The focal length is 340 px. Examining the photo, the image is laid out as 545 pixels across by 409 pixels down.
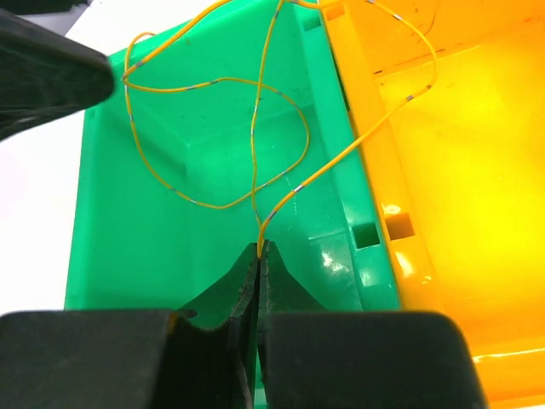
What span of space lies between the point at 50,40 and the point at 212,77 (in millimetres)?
108

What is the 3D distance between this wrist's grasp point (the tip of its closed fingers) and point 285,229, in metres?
0.04

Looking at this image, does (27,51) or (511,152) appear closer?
(27,51)

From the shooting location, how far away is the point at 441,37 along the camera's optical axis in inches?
6.95

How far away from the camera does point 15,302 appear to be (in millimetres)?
242

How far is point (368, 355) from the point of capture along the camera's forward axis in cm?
3.1

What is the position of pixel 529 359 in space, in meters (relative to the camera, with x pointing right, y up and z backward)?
(0.078, -0.046, -0.101)

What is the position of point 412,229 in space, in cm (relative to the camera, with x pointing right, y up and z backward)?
(3.8, -0.6, -9.2)

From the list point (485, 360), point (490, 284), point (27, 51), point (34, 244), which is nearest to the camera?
point (27, 51)

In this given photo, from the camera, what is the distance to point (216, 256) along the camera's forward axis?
0.20 m

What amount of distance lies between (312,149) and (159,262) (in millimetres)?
106

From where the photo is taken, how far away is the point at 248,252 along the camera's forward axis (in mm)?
128

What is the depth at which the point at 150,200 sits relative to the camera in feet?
0.59

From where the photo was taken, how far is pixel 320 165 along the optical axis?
194mm

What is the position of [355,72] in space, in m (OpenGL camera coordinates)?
(0.028, 0.046, -0.116)

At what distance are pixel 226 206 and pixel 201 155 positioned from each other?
0.04 meters

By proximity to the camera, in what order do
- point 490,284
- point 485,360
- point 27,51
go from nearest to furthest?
point 27,51 < point 485,360 < point 490,284

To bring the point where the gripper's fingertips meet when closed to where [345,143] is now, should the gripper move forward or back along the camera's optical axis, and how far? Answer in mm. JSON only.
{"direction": "back", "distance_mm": 40}

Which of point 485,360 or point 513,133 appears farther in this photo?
point 513,133

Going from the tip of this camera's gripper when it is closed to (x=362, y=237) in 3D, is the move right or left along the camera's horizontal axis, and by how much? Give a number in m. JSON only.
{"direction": "right", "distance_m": 0.031}

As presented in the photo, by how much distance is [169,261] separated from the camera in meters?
0.18

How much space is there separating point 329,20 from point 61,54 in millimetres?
94

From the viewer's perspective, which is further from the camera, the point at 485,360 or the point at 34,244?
the point at 34,244

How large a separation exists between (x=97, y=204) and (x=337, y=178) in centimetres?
10.4

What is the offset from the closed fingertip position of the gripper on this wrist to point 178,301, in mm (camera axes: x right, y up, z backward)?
(-46, -31, -30)

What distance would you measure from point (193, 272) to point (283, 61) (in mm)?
128

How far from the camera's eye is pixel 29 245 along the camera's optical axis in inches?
10.13
